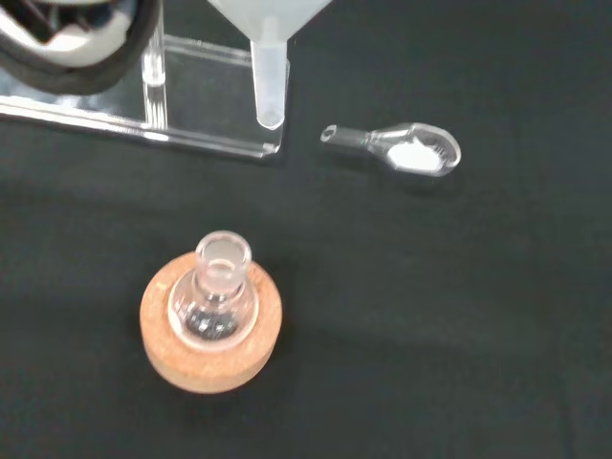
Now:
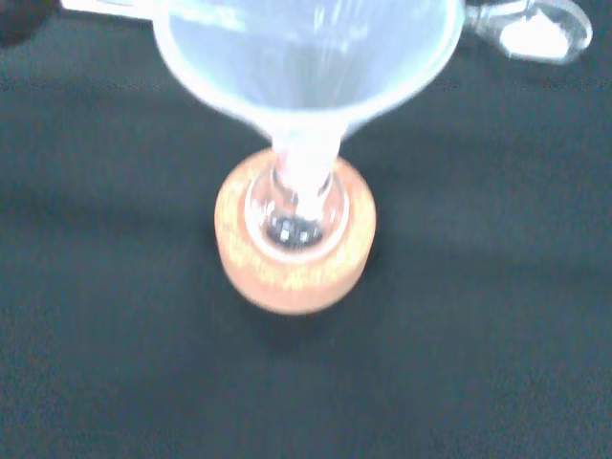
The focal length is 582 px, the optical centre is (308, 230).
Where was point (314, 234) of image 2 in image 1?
[228, 327]
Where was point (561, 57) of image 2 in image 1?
[437, 171]
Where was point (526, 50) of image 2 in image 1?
[409, 165]
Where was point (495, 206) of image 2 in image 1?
[382, 297]
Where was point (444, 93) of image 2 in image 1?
[341, 199]
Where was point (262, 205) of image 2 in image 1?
[184, 303]
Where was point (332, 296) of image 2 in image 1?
[243, 380]
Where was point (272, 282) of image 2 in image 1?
[191, 369]
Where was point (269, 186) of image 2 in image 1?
[190, 288]
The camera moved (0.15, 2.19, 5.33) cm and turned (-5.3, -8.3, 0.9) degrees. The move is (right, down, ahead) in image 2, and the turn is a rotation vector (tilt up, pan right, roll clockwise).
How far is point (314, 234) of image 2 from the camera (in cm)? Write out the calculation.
In image 1: (228, 327)
Lens distortion: small
Corrected for the turn = (228, 327) rotated by (5.3, 8.3, -0.9) degrees = (314, 272)
Parallax in y = 272 - 234 = 38 px
Pixels from centre = 272 - 230 = 42 px
Depth = (focal length * move down - pixels from centre * move ahead) / parallax = (582 * 2.19 - 42 * 5.33) / 38 = (1274.58 - 223.86) / 38 = 1050.72 / 38 = 27.7 cm
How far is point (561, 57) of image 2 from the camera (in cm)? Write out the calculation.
In image 1: (437, 171)
Lens distortion: small
Corrected for the turn = (437, 171) rotated by (5.3, 8.3, -0.9) degrees = (530, 109)
Parallax in y = 109 - 57 = 52 px
Pixels from centre = 109 - 230 = -121 px
Depth = (focal length * move down - pixels from centre * move ahead) / parallax = (582 * 2.19 - (-121) * 5.33) / 52 = (1274.58 - (-644.93)) / 52 = 1919.51 / 52 = 36.9 cm
